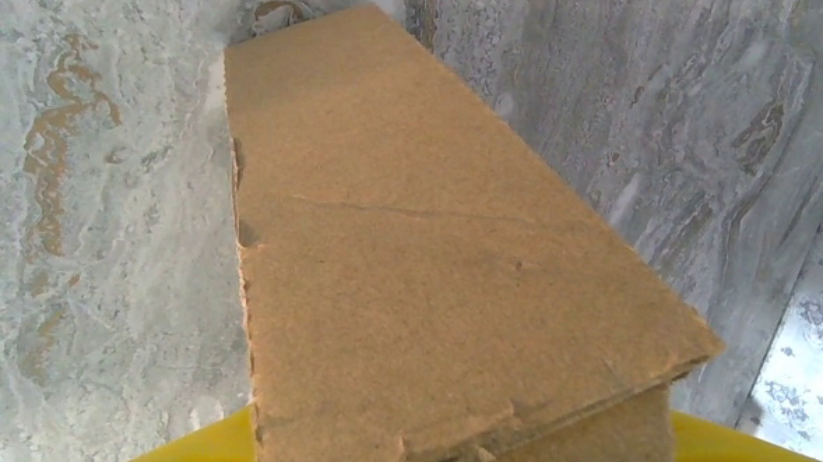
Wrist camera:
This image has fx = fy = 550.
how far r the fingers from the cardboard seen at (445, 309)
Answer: 3.0 cm
